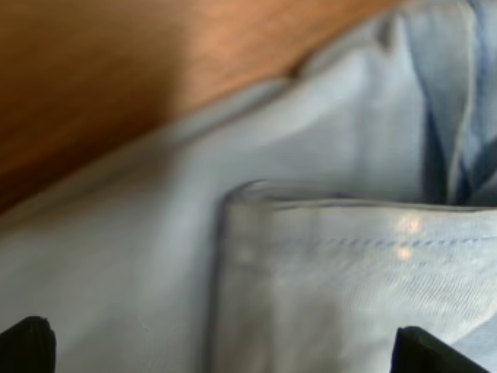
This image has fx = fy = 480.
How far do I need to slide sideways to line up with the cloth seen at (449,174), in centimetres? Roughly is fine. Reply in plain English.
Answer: Lining my fingers up with the cloth seen at (449,174) takes a sideways move of 8 centimeters to the right.
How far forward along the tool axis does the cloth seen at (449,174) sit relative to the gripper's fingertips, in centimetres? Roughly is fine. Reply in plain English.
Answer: Depth-wise, along the approach, the cloth seen at (449,174) lies in front of the fingers by 7 centimeters.
